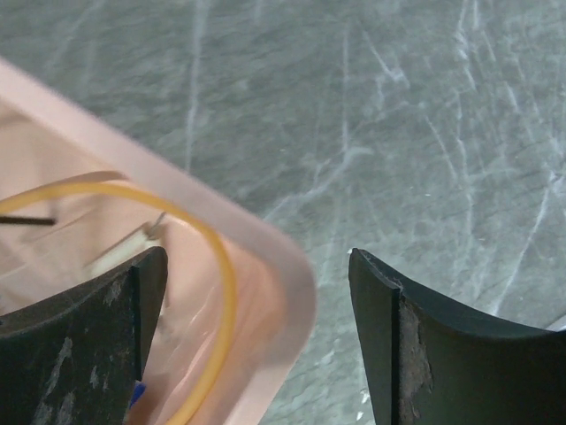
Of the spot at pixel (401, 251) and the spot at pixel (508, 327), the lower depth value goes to the spot at pixel (508, 327).
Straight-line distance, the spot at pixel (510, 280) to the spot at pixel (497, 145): 0.11 metres.
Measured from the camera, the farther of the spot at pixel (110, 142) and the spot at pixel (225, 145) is the spot at pixel (225, 145).
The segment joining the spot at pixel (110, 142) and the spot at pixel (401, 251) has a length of 0.24 metres.
